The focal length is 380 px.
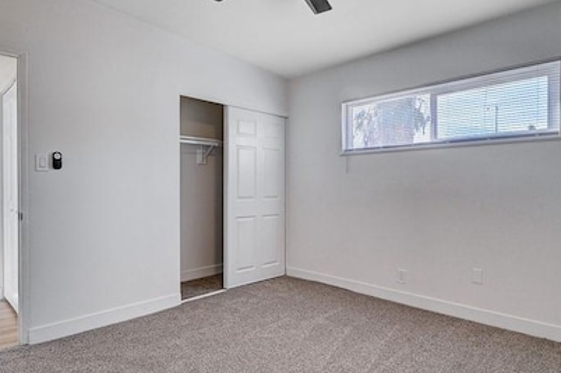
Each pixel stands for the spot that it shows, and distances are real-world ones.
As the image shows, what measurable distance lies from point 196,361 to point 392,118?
10.1 ft

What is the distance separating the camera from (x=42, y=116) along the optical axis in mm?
2754

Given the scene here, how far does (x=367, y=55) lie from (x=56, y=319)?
3.93m

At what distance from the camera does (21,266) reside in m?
2.66

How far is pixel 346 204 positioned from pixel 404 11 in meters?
2.08

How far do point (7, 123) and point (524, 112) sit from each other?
15.9ft

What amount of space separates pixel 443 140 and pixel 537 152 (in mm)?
776

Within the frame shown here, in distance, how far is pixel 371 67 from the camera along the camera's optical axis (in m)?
4.25

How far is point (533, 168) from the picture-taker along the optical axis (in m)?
3.22

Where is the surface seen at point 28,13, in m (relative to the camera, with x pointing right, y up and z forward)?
(-1.88, 1.29, 2.68)

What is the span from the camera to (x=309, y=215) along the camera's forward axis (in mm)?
4845

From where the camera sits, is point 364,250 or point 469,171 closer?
point 469,171

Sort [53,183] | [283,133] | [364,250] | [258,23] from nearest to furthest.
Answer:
[53,183] → [258,23] → [364,250] → [283,133]

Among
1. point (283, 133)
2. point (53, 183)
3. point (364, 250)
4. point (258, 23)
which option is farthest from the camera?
point (283, 133)

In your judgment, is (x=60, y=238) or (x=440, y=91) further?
(x=440, y=91)

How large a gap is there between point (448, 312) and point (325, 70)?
2.99 m

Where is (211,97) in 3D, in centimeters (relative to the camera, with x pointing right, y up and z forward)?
(-76, 97, 404)

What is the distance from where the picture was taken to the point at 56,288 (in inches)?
111

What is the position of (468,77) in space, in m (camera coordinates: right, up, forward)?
(1.69, 0.99, 3.56)

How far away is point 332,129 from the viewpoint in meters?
4.60

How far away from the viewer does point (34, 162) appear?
2710 millimetres

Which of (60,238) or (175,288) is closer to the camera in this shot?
(60,238)

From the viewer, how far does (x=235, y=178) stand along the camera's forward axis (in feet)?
14.4
